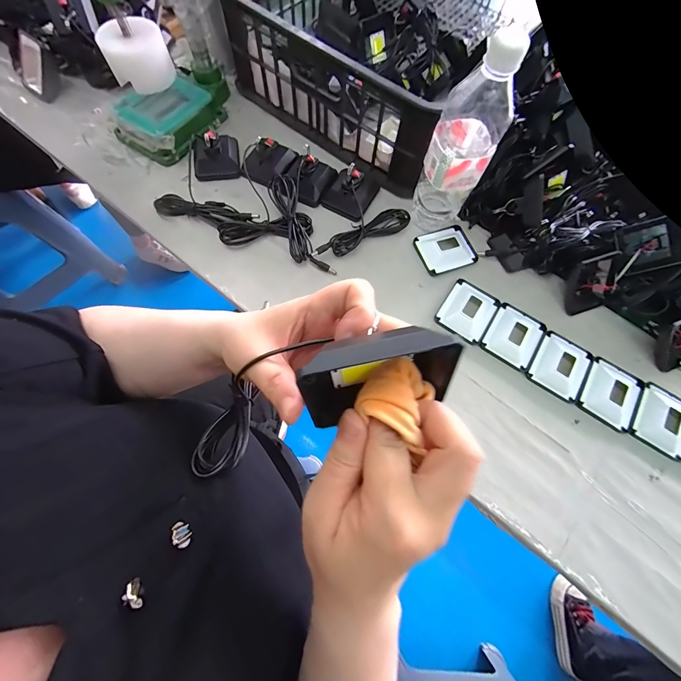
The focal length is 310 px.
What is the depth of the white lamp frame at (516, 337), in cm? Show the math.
Opposite edges: (490, 324), (536, 350)
Real span ~ 7.1 cm
Apparent span = sqrt((536 - 490)**2 + (350 - 324)**2) = 53 px
Distance from the camera = focal length * real span / apparent span = 310 * 7.1 / 53 = 41.5 cm
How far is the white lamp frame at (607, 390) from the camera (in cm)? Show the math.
Opposite edges: (585, 381), (635, 410)
Real span ~ 7.4 cm
Apparent span = sqrt((635 - 585)**2 + (410 - 381)**2) = 58 px
Distance from the camera = focal length * real span / apparent span = 310 * 7.4 / 58 = 39.6 cm
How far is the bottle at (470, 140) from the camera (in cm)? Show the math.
Opposite edges: (524, 29), (416, 225)
Real span ~ 27.1 cm
Apparent span = sqrt((524 - 416)**2 + (225 - 29)**2) = 224 px
Distance from the camera = focal length * real span / apparent span = 310 * 27.1 / 224 = 37.5 cm
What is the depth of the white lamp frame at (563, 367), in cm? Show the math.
Opposite edges: (535, 353), (585, 378)
Real span ~ 7.2 cm
Apparent span = sqrt((585 - 535)**2 + (378 - 353)**2) = 56 px
Distance from the camera = focal length * real span / apparent span = 310 * 7.2 / 56 = 39.9 cm
